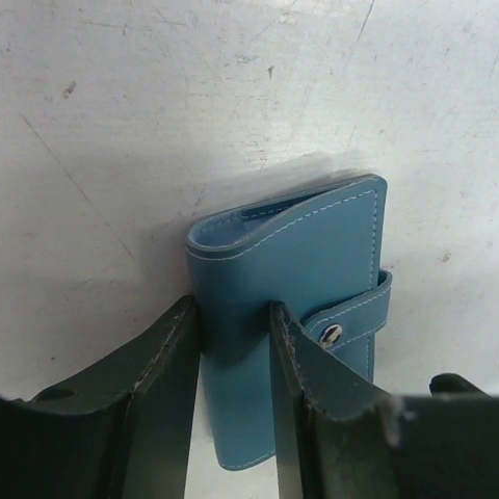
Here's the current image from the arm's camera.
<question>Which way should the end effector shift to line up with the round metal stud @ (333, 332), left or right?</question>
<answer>right</answer>
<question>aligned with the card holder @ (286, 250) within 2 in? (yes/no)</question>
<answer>Yes.</answer>
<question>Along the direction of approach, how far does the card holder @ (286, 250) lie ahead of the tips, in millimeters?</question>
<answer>7</answer>
